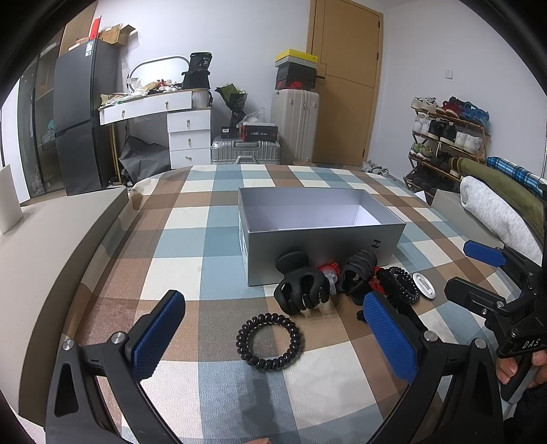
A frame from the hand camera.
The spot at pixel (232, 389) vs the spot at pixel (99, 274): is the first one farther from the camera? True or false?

False

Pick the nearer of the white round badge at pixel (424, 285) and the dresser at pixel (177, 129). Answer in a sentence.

The white round badge is closer.

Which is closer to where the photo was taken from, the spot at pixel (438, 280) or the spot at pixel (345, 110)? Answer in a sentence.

The spot at pixel (438, 280) is closer.

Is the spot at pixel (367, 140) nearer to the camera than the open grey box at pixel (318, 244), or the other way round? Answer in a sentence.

The nearer one is the open grey box at pixel (318, 244).

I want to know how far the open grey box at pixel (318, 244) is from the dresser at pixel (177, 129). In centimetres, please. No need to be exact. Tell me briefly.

roughly 158 centimetres

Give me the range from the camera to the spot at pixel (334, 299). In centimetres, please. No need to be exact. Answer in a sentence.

It's about 20 centimetres away.

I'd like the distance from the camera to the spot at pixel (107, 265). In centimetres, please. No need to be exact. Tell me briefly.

Depth: 20 centimetres.

